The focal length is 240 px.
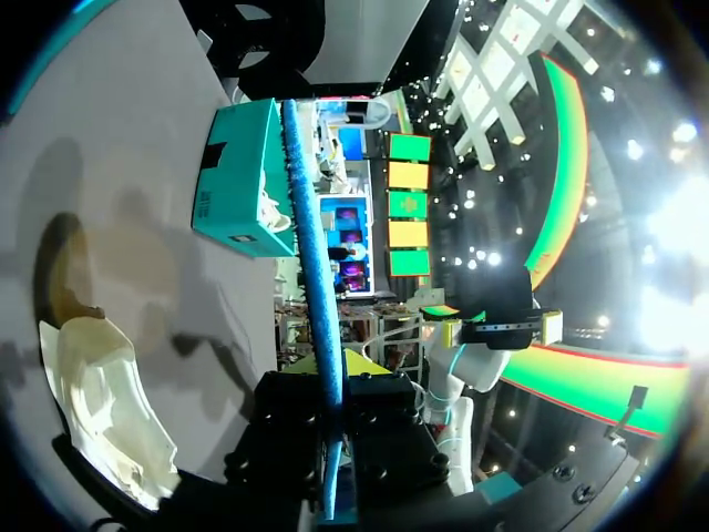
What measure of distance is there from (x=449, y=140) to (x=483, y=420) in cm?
808.7

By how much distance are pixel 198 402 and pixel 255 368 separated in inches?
13.46

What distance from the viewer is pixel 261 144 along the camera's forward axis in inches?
15.13

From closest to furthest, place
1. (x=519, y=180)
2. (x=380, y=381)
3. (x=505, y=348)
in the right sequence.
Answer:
(x=380, y=381) → (x=505, y=348) → (x=519, y=180)

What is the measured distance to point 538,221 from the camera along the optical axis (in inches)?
134.61

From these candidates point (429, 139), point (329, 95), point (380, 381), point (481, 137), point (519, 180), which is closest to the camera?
point (380, 381)

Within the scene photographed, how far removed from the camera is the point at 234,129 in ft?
1.27

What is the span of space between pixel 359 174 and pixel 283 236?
23.157ft

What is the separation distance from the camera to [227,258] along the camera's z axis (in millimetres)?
532

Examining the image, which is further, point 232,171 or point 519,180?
point 519,180

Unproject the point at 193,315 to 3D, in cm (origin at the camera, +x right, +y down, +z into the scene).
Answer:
(-28.8, 9.4, 36.6)

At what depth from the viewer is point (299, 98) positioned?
64.00 inches

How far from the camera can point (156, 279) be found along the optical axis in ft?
0.88

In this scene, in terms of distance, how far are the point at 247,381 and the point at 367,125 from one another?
6.05 m

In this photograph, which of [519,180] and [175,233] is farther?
[519,180]

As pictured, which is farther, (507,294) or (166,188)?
(166,188)

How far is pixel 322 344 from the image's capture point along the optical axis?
6.3 cm

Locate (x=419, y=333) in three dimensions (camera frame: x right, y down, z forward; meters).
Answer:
(0.785, 0.732, 2.385)

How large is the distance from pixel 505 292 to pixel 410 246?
23.689ft

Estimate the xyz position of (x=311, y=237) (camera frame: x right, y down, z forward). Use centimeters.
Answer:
(-1.0, -0.8, 6.4)

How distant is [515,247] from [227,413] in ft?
17.80

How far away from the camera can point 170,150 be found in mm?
271

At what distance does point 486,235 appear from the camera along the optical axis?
5016mm
